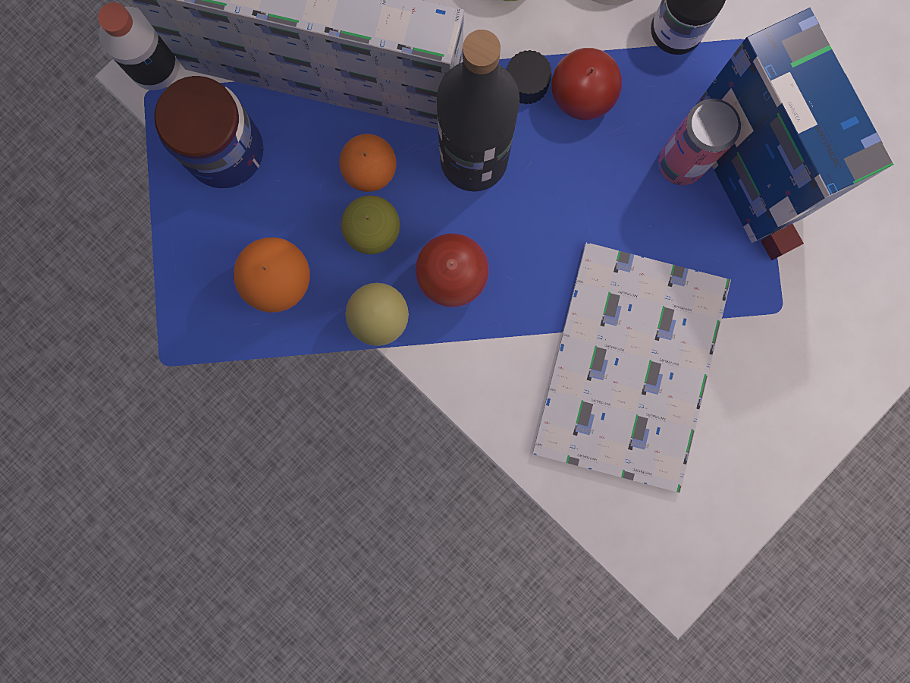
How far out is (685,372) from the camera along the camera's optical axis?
0.992 meters

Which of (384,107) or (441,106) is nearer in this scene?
(441,106)

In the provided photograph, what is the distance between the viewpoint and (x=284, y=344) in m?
1.005

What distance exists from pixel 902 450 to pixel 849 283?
77.2 cm

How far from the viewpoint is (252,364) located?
65.16 inches

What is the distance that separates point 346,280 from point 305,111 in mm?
197

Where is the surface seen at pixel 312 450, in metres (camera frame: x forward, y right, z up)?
(1.641, -0.256, -0.195)

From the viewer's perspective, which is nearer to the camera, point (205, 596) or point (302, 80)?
point (302, 80)

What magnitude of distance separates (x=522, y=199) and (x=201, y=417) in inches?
34.33

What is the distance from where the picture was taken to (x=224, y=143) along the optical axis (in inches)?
35.72

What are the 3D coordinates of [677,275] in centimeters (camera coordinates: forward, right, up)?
(100.2, 24.3, 7.2)

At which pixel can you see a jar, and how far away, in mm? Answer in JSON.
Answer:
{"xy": [208, 131], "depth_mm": 905}

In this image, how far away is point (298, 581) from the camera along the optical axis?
1620 millimetres

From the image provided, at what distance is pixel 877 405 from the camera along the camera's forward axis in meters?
0.999

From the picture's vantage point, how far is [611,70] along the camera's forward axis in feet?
3.173

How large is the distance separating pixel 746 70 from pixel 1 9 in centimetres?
146.4

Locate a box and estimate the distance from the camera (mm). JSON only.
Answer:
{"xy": [792, 127], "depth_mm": 810}

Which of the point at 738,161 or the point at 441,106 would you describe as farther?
the point at 738,161

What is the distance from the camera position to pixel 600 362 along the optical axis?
99.3 centimetres
